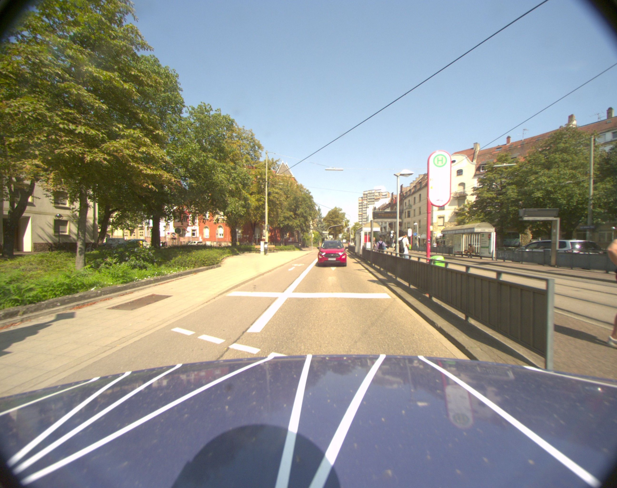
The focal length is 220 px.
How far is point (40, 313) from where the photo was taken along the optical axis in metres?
4.36

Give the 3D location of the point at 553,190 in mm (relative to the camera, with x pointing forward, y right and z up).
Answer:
(20589, 23117, 5280)

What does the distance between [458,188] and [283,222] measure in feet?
128

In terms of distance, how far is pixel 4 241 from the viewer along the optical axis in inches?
742

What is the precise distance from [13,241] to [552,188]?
46.3m

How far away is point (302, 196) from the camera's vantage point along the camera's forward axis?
37.0 metres

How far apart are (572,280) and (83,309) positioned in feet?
58.7

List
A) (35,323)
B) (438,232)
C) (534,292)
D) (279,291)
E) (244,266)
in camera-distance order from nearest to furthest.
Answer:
(35,323) < (279,291) < (534,292) < (244,266) < (438,232)

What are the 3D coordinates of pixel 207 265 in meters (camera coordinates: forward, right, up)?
(10.42, -4.93, -0.92)

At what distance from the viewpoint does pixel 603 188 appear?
64.1 ft

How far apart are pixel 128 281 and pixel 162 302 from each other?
1617 millimetres

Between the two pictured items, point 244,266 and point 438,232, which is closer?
point 244,266

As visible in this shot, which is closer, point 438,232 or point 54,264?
point 54,264

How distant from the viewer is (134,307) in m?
5.51

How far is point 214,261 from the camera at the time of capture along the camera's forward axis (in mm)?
11060

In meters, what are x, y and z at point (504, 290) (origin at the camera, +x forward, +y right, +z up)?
(8.32, 7.49, -1.68)

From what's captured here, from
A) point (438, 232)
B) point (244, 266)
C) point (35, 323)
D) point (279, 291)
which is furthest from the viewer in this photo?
point (438, 232)

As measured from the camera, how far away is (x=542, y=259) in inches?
494

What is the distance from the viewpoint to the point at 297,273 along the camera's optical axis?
37.5 feet

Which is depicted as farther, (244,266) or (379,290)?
(244,266)

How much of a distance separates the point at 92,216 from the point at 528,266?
41667 millimetres

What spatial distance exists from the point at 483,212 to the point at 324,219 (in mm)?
44494

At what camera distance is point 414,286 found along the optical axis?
6.08 m
